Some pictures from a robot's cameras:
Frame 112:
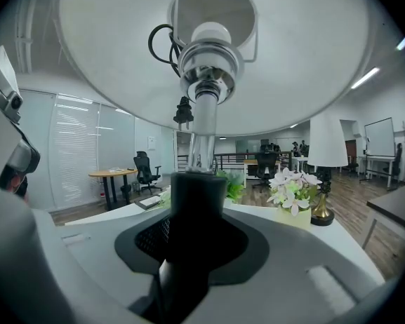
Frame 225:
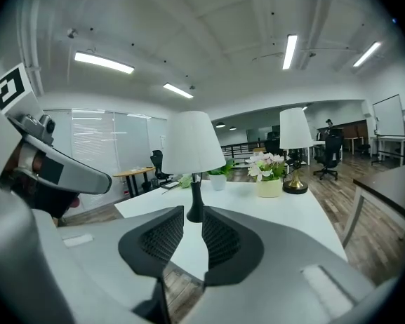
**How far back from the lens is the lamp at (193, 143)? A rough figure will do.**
0.3 m

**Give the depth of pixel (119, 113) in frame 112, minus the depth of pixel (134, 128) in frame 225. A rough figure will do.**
-0.5 m

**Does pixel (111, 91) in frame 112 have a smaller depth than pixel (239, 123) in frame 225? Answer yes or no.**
yes

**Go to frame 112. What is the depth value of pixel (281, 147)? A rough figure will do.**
3.5 m

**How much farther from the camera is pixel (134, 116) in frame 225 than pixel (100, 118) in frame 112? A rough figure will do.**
0.9 m

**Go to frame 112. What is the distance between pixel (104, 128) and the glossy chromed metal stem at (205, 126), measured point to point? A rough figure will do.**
3.1 m

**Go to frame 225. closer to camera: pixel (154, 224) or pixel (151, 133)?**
pixel (154, 224)

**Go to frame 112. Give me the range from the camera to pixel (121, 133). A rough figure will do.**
2.3 m

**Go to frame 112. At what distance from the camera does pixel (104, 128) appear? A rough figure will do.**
1.9 m

